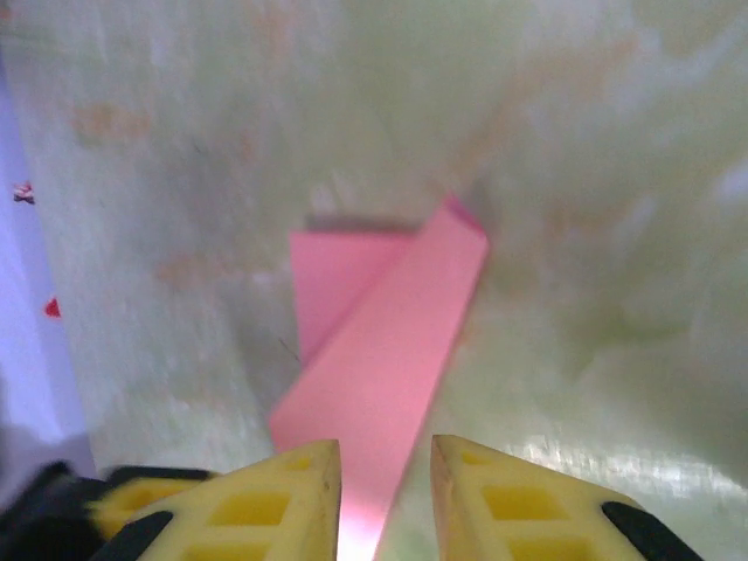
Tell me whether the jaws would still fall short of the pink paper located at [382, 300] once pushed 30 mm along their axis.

yes

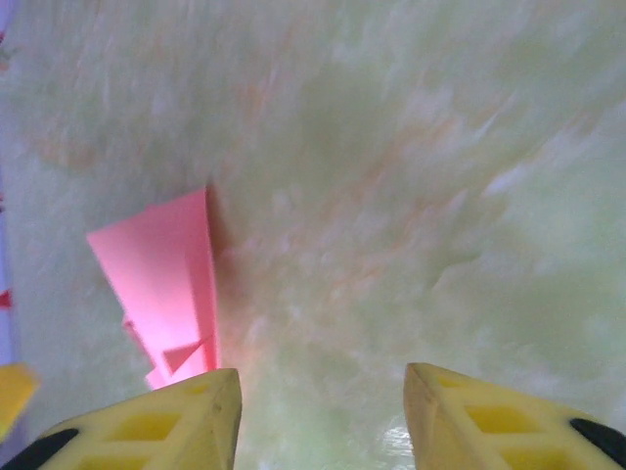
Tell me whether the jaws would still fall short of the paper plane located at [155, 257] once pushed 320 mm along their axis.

no

